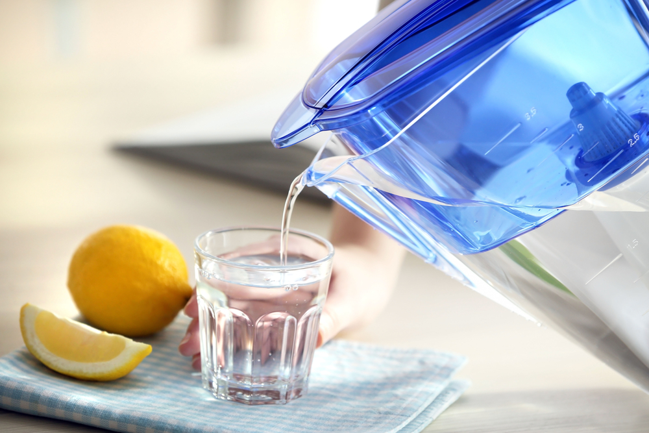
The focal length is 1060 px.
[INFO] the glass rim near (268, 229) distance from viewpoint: 655 millimetres
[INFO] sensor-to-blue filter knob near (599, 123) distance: 525 millimetres
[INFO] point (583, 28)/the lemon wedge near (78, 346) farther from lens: the lemon wedge near (78, 346)
